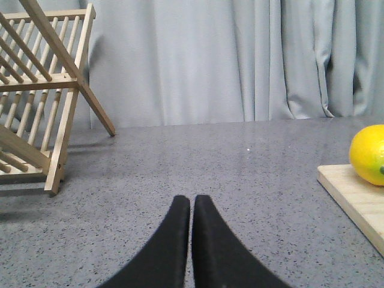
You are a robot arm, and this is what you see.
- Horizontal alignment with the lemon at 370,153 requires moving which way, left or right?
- Right for the lemon at 370,153.
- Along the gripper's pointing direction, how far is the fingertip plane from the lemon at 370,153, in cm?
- Around 18.4 cm forward.
